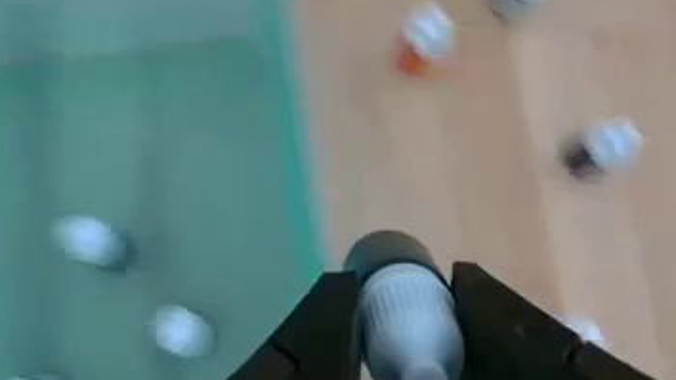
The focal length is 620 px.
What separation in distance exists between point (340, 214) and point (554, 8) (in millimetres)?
170

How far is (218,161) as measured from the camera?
0.303m

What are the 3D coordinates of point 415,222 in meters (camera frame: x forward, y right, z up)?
(0.308, 0.039, -0.016)

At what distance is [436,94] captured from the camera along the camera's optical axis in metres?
0.324

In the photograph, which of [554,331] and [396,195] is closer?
[554,331]

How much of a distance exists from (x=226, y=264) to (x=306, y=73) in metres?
0.105

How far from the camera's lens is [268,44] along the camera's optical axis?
1.041ft

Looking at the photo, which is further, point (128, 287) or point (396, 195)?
point (396, 195)

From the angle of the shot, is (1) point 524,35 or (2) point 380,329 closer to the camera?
(2) point 380,329

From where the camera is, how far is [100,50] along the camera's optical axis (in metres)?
0.305

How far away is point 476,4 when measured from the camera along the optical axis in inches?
13.32

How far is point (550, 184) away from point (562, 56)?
0.074 meters

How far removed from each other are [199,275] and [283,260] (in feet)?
0.130

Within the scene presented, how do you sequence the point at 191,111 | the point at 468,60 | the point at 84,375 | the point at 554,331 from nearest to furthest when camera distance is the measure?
1. the point at 554,331
2. the point at 84,375
3. the point at 191,111
4. the point at 468,60

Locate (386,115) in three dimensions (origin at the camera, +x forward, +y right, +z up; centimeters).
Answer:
(31.8, 2.5, 3.8)

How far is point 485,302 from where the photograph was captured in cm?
8.6

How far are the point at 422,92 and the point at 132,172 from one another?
0.497 ft

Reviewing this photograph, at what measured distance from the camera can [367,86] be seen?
1.050 ft

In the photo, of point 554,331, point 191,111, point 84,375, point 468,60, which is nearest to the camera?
point 554,331

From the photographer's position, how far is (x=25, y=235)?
0.935ft

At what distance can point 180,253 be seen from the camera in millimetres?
291

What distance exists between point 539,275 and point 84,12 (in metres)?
0.250

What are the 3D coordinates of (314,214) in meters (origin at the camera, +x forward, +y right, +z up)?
(0.302, -0.011, -0.012)
